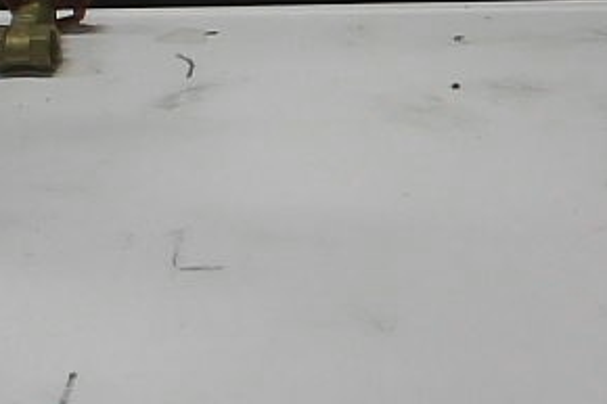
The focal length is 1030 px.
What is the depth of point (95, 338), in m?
0.366
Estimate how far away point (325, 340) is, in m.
0.363
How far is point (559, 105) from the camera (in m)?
0.528
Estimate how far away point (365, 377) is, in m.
0.345
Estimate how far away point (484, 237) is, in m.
0.420
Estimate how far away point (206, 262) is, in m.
0.406
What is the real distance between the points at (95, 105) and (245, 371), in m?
0.230
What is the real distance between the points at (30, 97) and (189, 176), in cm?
13.1
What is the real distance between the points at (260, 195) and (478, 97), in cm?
14.0
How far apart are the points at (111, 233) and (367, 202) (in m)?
0.108
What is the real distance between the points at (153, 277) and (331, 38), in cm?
24.7
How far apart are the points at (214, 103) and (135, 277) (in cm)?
15.0
